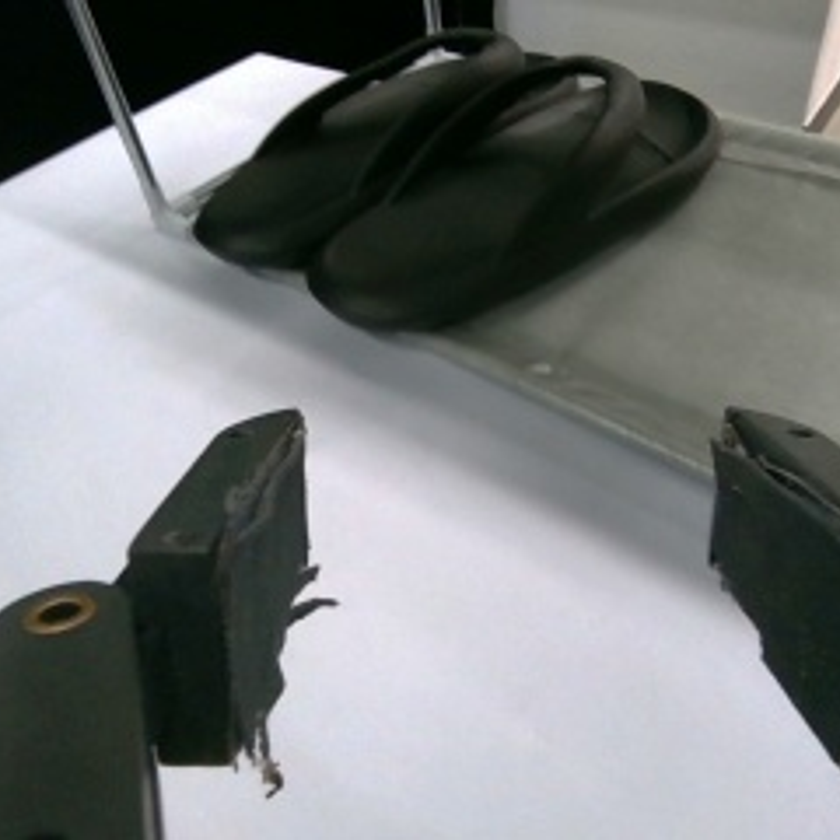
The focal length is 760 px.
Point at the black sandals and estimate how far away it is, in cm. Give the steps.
Position in the image: (460, 166)
Edges: (265, 268), (641, 81)
Size in pixels = sqrt((641 - 265)^2 + (268 - 81)^2) = 420 px
Physical size ≈ 22.3 cm
Distance = focal length * physical size / size in pixels = 760 * 22.3 / 420 = 40.4 cm
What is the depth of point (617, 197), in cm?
38.3
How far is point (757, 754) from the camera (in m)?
0.223
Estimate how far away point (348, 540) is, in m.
0.292
